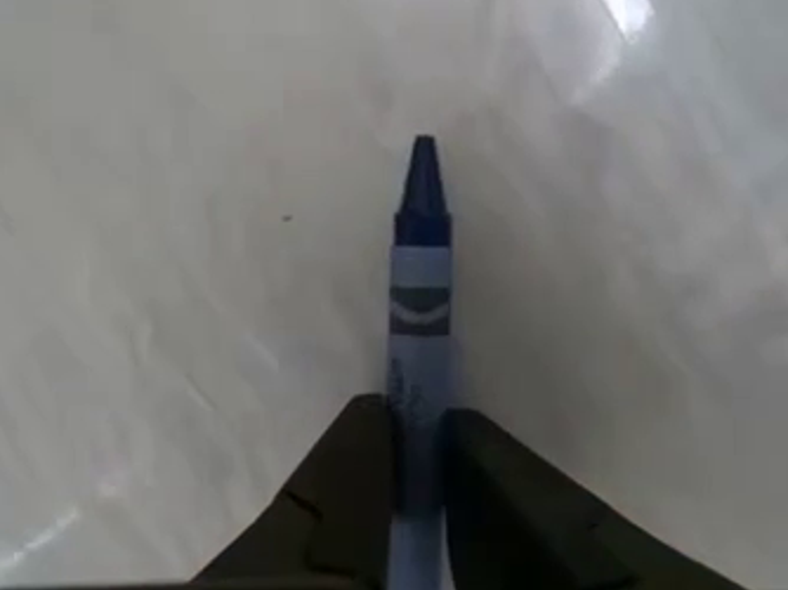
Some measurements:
How do I reposition the tool tip sideways and up or down so it's aimed at the dark blue crayon at x=416, y=284, in centimeters? Count right and down as positive. [-0.3, -2.5]
Report the depth value at the dark blue crayon at x=416, y=284. (Unit: centimeters) 9.6
